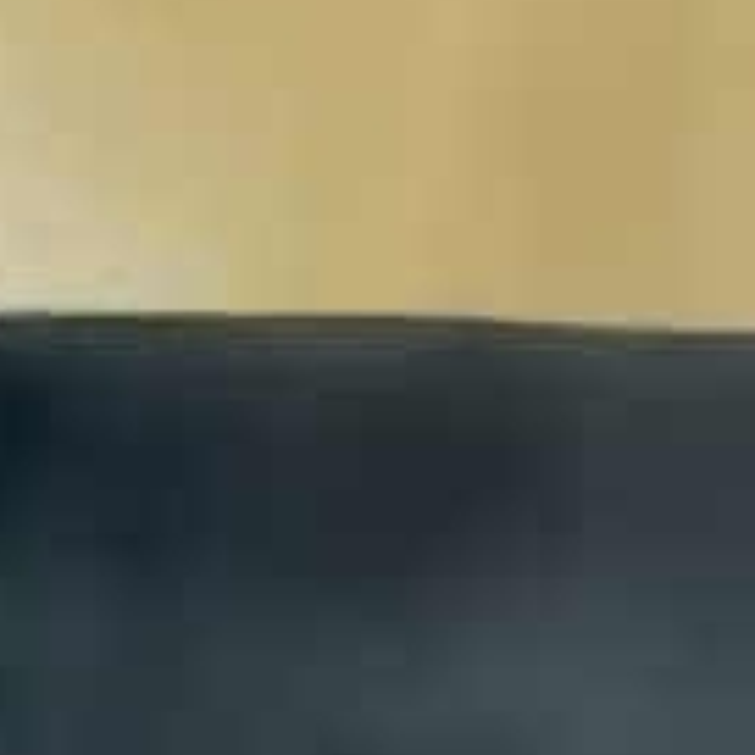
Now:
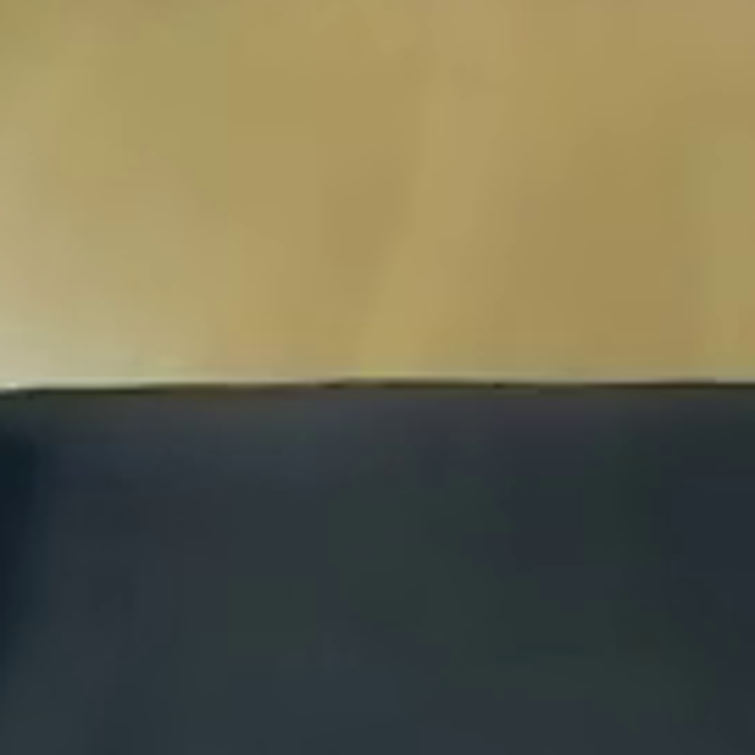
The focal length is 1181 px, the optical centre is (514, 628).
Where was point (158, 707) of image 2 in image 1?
[170, 664]
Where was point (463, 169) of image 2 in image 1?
[460, 63]
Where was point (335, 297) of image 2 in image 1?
[326, 190]
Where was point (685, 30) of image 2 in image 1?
out of view
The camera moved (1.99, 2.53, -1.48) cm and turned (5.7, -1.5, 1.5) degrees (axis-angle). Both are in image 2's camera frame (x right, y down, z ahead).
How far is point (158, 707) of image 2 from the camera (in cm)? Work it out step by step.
In image 1: (170, 664)
Lens distortion: too large to triangulate
Estimated depth: about 39.3 cm
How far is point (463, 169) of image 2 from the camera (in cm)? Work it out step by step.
In image 1: (460, 63)
Lens distortion: too large to triangulate
Estimated depth: about 151.9 cm
